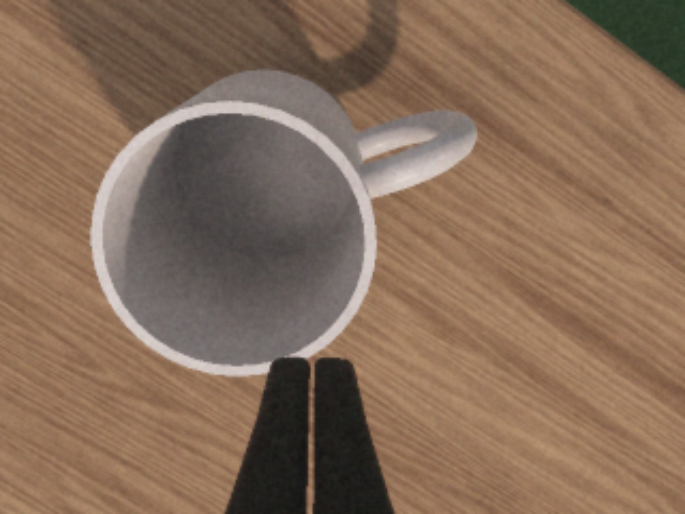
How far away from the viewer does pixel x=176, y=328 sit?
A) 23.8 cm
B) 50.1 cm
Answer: A)
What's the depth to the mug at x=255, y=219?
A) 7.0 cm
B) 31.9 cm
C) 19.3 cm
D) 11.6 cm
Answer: B)
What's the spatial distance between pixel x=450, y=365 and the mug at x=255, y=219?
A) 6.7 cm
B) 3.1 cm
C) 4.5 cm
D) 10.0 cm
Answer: D)
